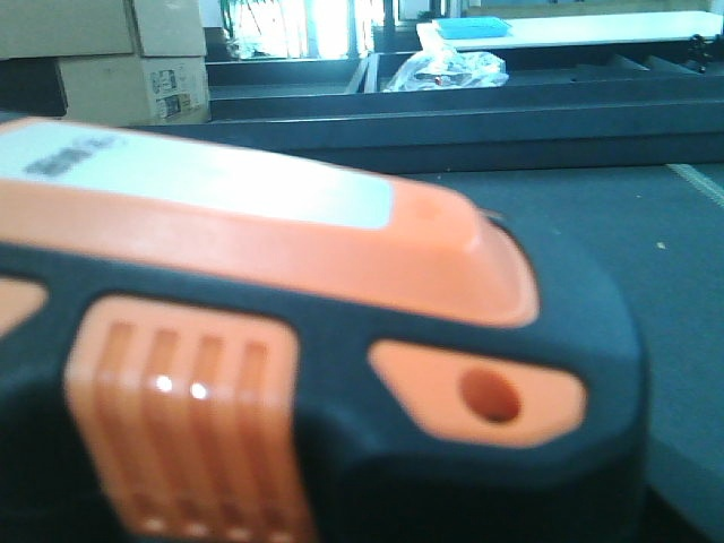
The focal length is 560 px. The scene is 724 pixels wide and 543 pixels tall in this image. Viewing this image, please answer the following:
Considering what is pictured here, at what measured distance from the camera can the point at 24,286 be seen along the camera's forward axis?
6.0cm

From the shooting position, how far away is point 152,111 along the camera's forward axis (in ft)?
2.542

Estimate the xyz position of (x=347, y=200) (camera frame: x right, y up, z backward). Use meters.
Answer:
(-0.002, 0.008, -0.082)

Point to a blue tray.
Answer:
[468, 26]

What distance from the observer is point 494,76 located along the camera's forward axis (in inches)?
55.13

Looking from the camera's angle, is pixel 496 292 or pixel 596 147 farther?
pixel 596 147

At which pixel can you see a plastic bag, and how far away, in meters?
[446, 69], 1.416 meters

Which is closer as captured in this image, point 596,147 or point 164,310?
point 164,310

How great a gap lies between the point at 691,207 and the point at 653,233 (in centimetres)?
8.4

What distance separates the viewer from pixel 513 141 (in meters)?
0.729

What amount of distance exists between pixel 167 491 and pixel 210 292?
2.2 centimetres

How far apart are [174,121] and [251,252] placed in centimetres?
85.5

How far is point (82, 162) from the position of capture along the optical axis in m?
0.082

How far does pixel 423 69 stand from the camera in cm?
144.9

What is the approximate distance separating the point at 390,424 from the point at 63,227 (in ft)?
0.145

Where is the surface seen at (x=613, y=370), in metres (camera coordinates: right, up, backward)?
(0.027, -0.013, -0.061)

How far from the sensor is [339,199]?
0.082 m

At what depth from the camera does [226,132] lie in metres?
0.746

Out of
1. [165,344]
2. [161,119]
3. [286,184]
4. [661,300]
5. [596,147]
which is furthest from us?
[161,119]
